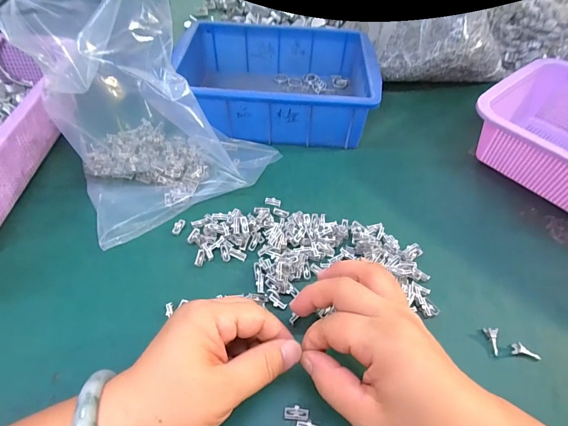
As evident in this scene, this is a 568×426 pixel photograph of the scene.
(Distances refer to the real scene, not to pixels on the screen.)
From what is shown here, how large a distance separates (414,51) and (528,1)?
19.6 cm

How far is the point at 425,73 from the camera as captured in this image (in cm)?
46.3

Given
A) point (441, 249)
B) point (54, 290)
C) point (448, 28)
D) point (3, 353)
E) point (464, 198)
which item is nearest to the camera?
point (3, 353)

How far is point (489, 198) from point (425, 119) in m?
0.150

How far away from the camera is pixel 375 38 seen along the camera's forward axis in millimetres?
456

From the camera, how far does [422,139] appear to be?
43.0 cm

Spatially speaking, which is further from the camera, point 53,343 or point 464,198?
point 464,198

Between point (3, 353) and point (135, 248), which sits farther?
point (135, 248)

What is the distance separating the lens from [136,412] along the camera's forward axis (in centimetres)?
16.7

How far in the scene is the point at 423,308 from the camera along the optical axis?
0.277m

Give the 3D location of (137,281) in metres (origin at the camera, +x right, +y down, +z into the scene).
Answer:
(-0.130, 0.060, 0.292)

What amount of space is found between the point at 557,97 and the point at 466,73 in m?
0.114

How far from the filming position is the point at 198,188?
1.161 feet

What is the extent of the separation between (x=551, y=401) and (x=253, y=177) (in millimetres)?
313

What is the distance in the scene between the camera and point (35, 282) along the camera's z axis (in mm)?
284

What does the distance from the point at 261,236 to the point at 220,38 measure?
318 millimetres

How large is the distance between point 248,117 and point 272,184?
3.44 inches

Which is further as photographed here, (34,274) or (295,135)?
(295,135)

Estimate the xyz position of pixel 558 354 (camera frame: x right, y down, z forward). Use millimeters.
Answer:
(218, 112, 262)

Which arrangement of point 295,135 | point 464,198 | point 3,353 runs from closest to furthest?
point 3,353, point 464,198, point 295,135

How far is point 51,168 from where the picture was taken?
14.67 inches

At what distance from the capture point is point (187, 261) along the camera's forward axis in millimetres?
307

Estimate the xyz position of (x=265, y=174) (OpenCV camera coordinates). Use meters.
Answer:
(-0.020, -0.043, 0.369)
